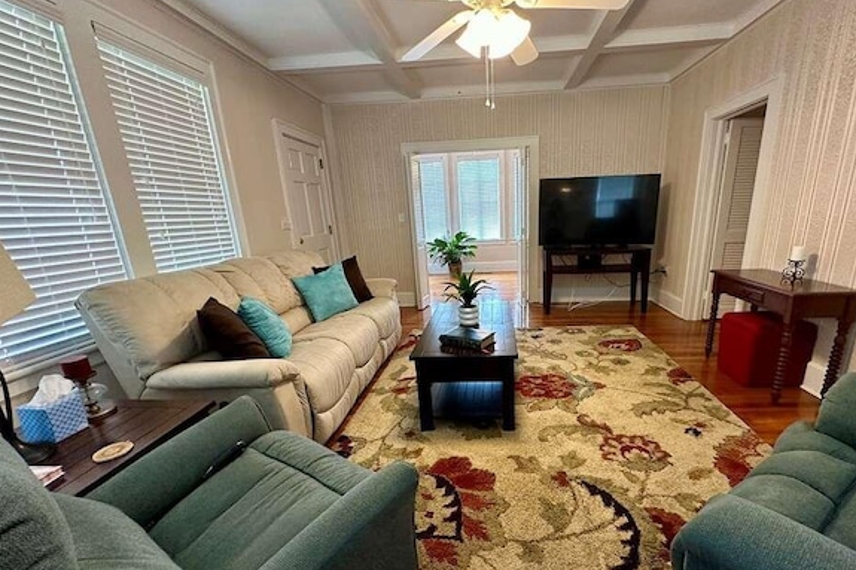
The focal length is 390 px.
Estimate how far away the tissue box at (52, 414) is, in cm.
130.9
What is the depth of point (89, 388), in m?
1.505
